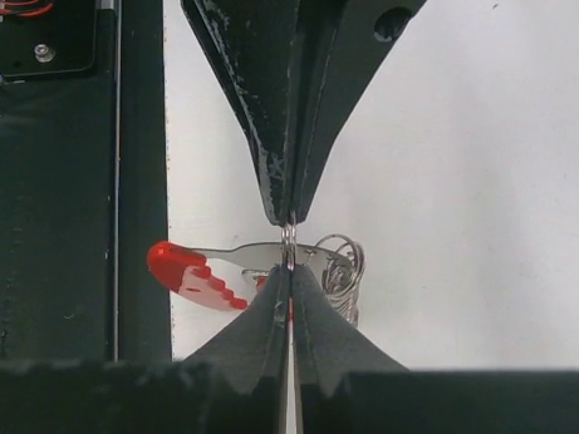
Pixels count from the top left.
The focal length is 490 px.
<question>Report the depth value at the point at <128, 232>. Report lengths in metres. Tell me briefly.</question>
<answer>0.323 metres or so.</answer>
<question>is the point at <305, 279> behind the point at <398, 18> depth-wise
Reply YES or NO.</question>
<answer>YES</answer>
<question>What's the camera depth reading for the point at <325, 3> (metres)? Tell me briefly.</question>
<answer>The camera is 0.096 metres from the point at <325, 3>.</answer>
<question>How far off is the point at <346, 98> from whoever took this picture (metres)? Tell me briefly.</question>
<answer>The point at <346, 98> sits about 0.120 metres away.</answer>
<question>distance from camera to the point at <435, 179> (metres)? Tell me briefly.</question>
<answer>I'd say 0.339 metres.</answer>
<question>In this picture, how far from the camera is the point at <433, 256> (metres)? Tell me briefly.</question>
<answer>It's 0.318 metres away.</answer>
